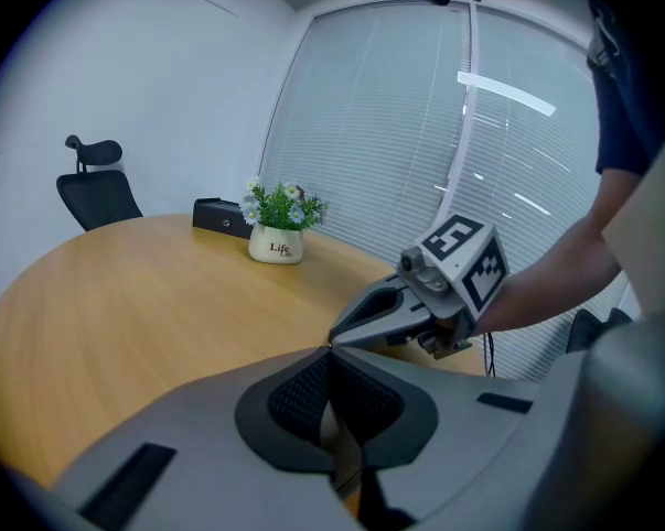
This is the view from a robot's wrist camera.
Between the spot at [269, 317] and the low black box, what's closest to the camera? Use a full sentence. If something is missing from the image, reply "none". When the spot at [269, 317] and the low black box are compared by distance to the camera, the closer is the spot at [269, 317].
